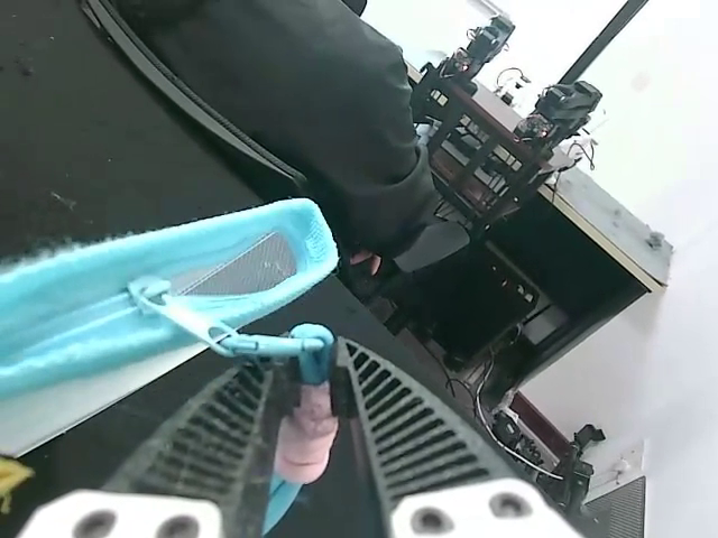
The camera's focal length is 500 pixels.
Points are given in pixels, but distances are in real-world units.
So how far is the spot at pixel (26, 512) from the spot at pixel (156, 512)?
Approximately 23.7 centimetres
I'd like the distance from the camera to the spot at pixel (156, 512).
Approximately 7.2 centimetres
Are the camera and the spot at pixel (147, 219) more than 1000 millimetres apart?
Nope
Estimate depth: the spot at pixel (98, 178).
Approximately 41.3 centimetres
